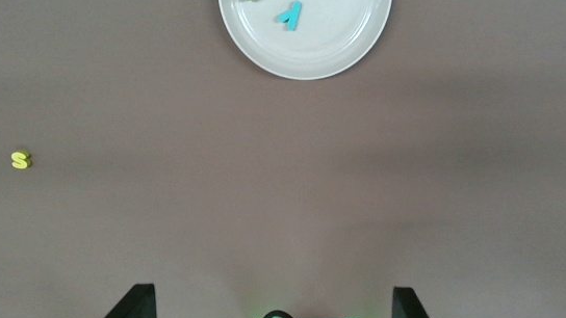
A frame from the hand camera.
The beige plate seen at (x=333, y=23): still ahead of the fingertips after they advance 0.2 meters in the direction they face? yes
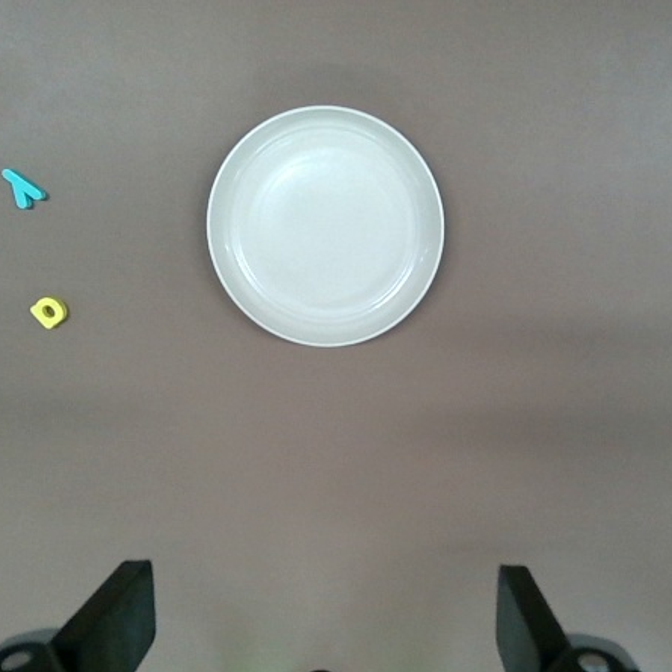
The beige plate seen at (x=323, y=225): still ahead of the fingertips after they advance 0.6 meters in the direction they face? no
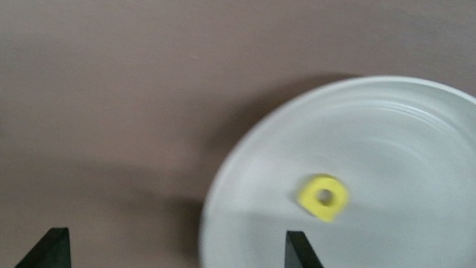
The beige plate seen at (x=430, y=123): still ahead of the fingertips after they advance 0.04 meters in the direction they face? yes
